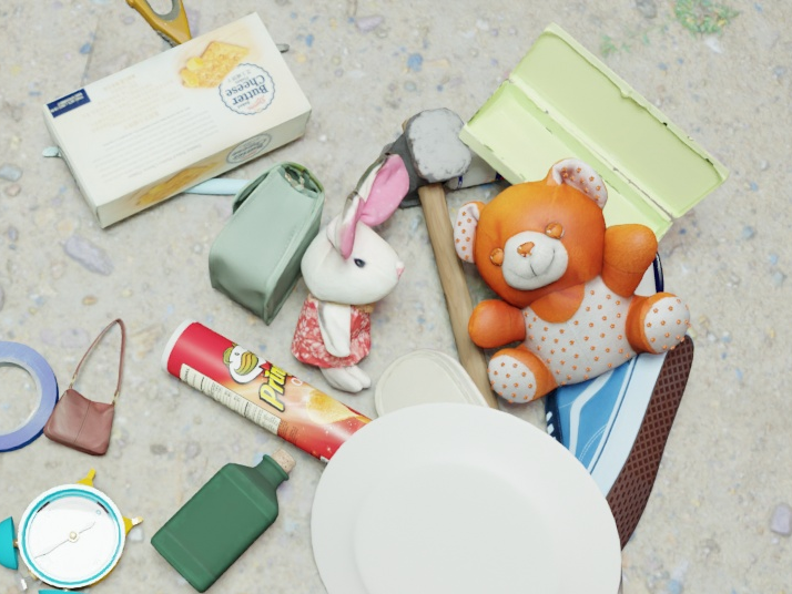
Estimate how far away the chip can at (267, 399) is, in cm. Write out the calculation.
Edges: (168, 340), (347, 440)
Real size across the view ≈ 16.9 cm
Size in pixels = √((347 − 168)² + (440 − 340)²) = 205 px
Focal length ≈ 1020 px
Distance = focal length × real size ÷ size in pixels = 1020 × 16.9 ÷ 205 = 84.1 cm
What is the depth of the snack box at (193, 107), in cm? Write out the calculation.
Edges: (69, 171), (289, 68)
Real size across the view ≈ 21.1 cm
Size in pixels = √((289 − 69)² + (171 − 68)²) = 243 px
Distance = focal length × real size ÷ size in pixels = 1020 × 21.1 ÷ 243 = 88.6 cm
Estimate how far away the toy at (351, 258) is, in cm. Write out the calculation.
Edges: (392, 153), (327, 381)
Real size across the view ≈ 19.4 cm
Size in pixels = √((392 − 327)² + (381 − 153)²) = 237 px
Distance = focal length × real size ÷ size in pixels = 1020 × 19.4 ÷ 237 = 83.5 cm
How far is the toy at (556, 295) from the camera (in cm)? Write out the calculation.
Edges: (516, 184), (599, 375)
Real size across the view ≈ 16.5 cm
Size in pixels = √((599 − 516)² + (375 − 184)²) = 208 px
Distance = focal length × real size ÷ size in pixels = 1020 × 16.5 ÷ 208 = 80.9 cm
